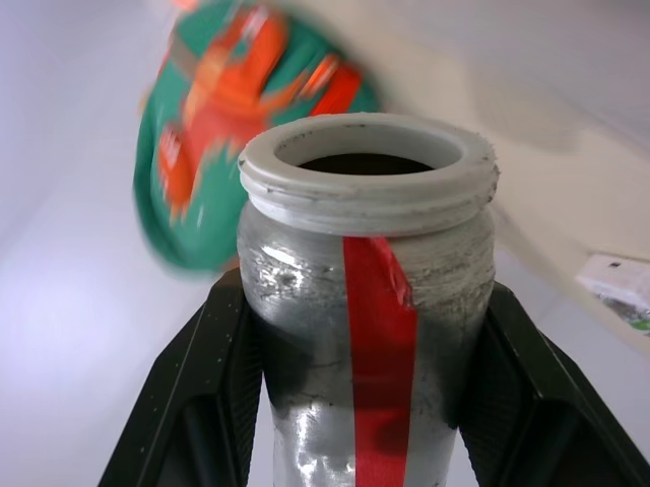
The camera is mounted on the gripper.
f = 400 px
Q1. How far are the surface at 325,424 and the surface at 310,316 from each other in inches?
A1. 1.0 in

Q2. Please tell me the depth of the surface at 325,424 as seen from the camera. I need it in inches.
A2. 2.9 in

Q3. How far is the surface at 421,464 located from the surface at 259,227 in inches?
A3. 2.2 in

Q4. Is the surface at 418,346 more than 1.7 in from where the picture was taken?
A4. yes

